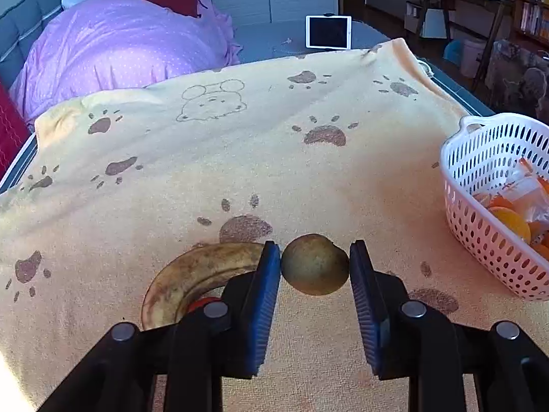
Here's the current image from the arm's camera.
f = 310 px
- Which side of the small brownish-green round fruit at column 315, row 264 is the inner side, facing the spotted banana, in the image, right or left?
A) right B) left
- B
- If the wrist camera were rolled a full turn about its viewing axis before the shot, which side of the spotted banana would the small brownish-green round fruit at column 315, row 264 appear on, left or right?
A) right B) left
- A
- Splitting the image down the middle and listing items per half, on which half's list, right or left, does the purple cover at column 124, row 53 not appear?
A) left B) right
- B
